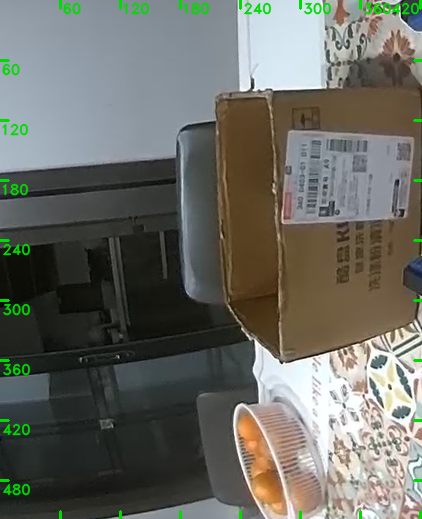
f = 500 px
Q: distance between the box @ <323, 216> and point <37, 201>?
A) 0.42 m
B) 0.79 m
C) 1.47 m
C) 1.47 m
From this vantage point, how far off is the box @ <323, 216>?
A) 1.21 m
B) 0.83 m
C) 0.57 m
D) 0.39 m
D) 0.39 m
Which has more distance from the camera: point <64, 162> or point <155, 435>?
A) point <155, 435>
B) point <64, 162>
A) point <155, 435>
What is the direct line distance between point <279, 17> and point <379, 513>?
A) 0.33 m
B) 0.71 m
B) 0.71 m
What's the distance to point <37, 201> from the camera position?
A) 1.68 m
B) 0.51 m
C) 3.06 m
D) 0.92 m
A) 1.68 m
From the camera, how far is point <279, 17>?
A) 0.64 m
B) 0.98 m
A) 0.64 m
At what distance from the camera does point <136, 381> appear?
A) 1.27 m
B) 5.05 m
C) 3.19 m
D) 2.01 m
D) 2.01 m
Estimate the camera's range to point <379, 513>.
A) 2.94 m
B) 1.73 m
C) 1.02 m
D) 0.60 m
D) 0.60 m
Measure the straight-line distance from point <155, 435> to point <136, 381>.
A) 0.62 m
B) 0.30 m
B) 0.30 m
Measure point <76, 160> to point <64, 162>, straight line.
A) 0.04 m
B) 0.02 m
A) 0.04 m
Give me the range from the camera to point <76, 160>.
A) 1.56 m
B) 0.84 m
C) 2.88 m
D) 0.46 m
A) 1.56 m
